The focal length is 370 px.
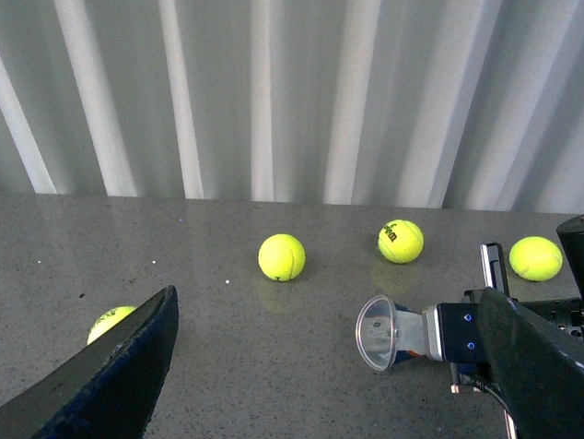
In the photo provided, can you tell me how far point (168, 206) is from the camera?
28.28 inches

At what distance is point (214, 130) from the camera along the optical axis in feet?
2.238

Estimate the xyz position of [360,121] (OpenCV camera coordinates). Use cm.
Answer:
(12.2, -17.4, 65.6)

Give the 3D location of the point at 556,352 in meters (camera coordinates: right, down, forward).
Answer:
(0.054, 0.027, 0.073)

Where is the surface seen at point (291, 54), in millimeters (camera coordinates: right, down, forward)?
(-1, -270, 606)

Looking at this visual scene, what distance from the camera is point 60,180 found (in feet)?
2.495

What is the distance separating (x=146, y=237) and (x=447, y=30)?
601 millimetres

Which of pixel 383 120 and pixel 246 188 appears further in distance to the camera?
pixel 246 188

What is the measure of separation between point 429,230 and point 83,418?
691mm

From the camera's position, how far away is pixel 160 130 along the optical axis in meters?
0.695

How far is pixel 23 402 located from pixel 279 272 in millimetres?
457

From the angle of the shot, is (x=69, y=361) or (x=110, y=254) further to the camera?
(x=110, y=254)

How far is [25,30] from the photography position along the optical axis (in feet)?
2.011

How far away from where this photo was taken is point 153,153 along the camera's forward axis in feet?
2.413

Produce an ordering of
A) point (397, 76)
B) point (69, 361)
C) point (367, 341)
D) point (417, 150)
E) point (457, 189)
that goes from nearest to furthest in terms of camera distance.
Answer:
point (69, 361), point (367, 341), point (397, 76), point (417, 150), point (457, 189)

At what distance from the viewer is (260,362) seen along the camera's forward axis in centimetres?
41.6

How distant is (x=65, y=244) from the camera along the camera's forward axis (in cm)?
60.1

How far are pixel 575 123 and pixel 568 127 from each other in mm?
12

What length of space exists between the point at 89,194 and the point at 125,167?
14.0 centimetres

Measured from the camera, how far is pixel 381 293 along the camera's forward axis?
0.525 metres

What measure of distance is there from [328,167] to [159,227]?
33.3 cm

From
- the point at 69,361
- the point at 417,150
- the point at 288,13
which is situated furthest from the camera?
the point at 417,150

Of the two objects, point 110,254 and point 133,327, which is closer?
point 133,327
